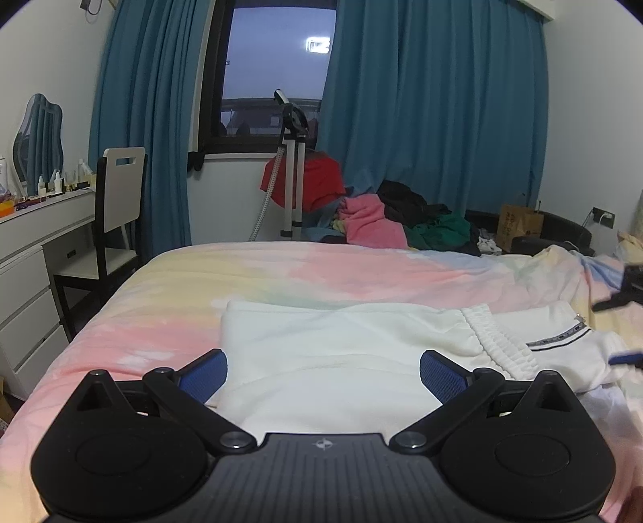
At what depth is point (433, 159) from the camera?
1.75m

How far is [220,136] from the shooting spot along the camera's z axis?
181.8cm

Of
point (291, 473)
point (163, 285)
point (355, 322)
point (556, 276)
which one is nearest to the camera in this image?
point (291, 473)

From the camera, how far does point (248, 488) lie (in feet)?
0.16

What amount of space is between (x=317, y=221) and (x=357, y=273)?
42.08 inches

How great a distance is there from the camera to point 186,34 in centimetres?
132.5

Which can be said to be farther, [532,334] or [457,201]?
[457,201]

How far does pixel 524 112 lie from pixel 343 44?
1.37 metres

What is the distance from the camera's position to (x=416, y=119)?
164.2 centimetres

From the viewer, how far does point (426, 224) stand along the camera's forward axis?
146.7 cm

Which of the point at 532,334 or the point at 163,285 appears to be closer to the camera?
the point at 532,334

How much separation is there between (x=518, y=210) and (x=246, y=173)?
1.76 meters

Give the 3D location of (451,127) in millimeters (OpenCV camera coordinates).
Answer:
(825, -957, 1641)

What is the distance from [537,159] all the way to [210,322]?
2397 mm

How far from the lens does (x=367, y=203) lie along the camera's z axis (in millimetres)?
1596

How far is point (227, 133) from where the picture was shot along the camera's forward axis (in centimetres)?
183.2

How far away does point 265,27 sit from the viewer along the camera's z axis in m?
1.55

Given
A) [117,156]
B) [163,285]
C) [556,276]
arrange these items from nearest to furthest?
[163,285], [556,276], [117,156]

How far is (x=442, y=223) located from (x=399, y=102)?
823mm

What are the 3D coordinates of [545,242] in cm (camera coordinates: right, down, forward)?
(111.1, -17.1, 119.6)

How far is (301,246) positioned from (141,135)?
1691 millimetres

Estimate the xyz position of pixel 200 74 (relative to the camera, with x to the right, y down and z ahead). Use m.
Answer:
(-0.835, -1.374, 1.592)

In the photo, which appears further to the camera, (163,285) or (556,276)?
(556,276)
